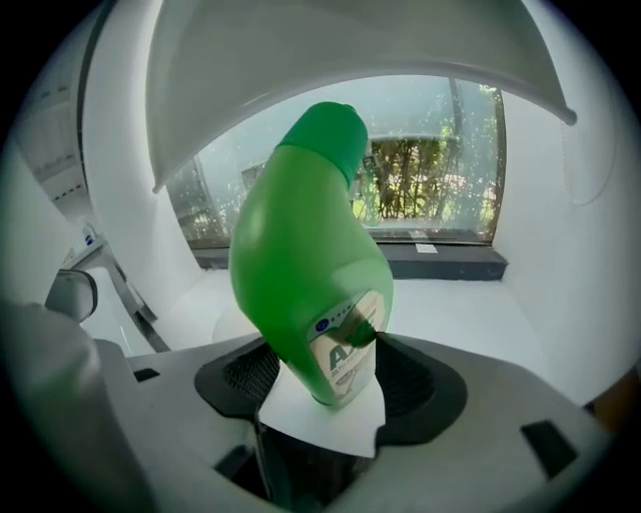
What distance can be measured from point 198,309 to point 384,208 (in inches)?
21.93

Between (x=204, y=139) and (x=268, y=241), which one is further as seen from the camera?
(x=204, y=139)

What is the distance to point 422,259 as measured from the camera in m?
0.265

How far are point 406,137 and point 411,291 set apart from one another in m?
0.351

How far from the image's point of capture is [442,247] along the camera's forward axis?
0.280m

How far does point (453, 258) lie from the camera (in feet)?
0.808

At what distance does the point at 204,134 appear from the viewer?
155mm

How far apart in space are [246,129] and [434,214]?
63.8 centimetres

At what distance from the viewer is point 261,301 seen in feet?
0.200

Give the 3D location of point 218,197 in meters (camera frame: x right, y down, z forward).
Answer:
(-0.448, -0.260, 0.564)

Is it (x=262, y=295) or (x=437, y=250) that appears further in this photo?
(x=437, y=250)

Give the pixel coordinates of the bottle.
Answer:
[305, 272]

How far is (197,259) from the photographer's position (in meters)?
0.503

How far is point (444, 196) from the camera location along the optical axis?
303mm

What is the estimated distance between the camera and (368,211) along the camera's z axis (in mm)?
391

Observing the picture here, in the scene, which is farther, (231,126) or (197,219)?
(197,219)

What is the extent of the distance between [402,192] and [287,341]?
1.334ft

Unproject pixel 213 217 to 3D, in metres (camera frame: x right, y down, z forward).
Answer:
(-0.511, -0.188, 0.620)
